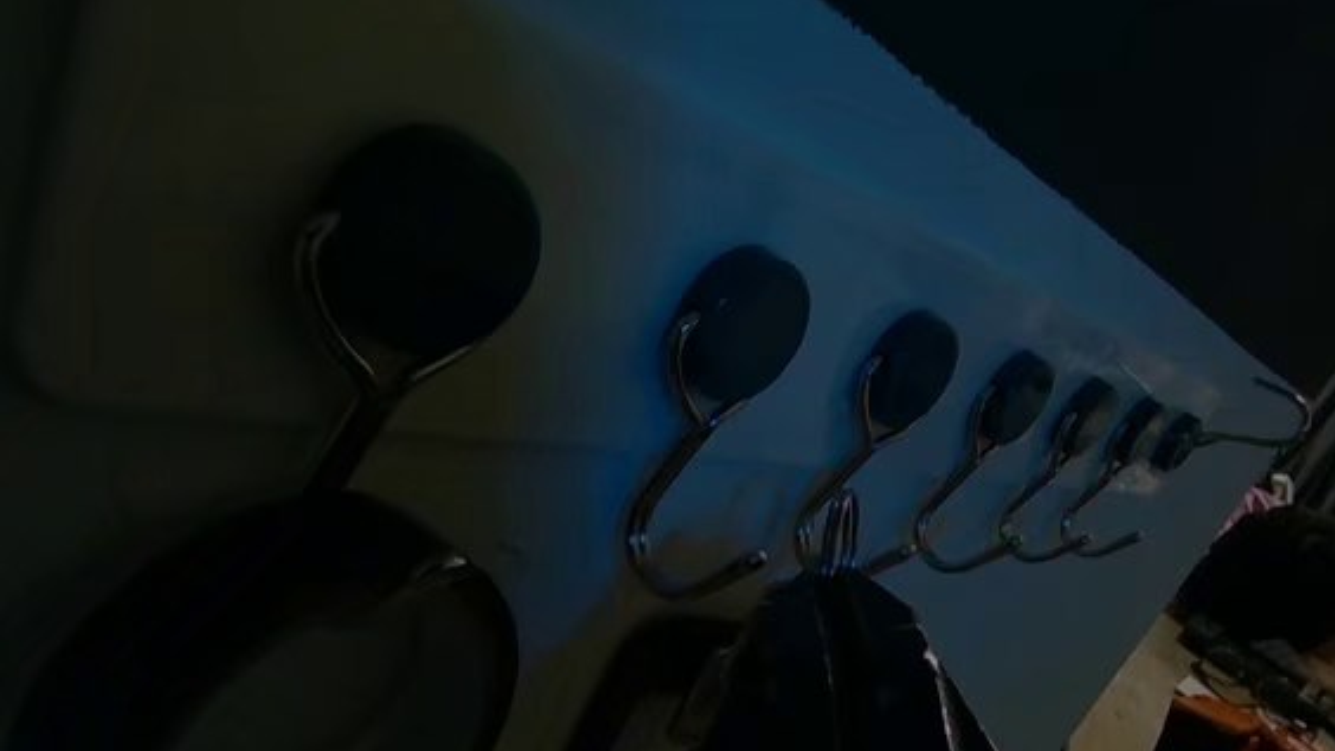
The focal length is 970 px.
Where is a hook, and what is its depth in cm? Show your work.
Position in the image: (907, 370)
Edges: (793, 542), (941, 319)
Span in the image = sqrt((941 - 793)**2 + (542 - 319)**2) = 268 px
Physical span ~ 3.7 cm
Distance = focal length * physical span / span in the image = 970 * 3.7 / 268 = 13.4 cm
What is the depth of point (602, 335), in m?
0.096
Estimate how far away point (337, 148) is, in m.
0.069
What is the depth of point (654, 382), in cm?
10.4
